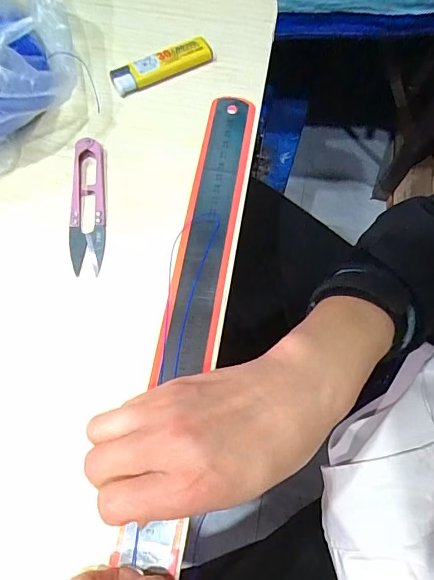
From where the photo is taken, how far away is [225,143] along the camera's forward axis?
1.062 feet

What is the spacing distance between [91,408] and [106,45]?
291 mm

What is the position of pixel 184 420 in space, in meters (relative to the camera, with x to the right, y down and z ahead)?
(-0.015, 0.060, 0.196)

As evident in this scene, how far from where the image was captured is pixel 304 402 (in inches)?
8.30

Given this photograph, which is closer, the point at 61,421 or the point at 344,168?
the point at 61,421

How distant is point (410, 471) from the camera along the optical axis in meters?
0.319

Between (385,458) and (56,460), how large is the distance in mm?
236

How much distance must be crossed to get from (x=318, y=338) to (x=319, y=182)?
0.739m

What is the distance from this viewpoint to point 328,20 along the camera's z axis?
21.27 inches

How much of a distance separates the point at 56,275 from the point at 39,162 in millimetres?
85

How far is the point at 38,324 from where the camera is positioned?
293 millimetres

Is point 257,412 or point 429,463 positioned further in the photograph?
point 429,463

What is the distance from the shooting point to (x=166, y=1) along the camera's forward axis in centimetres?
39.0

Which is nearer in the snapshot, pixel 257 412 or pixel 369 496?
pixel 257 412

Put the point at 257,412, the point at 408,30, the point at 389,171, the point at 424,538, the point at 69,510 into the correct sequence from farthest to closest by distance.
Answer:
the point at 389,171 > the point at 408,30 > the point at 424,538 > the point at 69,510 > the point at 257,412

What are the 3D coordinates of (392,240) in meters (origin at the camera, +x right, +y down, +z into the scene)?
(0.135, -0.038, 0.337)

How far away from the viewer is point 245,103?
1.115ft

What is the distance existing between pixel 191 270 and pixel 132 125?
0.428 feet

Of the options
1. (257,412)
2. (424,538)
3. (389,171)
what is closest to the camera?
(257,412)

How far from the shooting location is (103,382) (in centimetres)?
29.4

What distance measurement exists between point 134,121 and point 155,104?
0.91 inches

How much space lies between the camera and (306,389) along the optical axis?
217mm

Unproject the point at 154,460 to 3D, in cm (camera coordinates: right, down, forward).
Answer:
(-2.8, 7.7, 19.2)
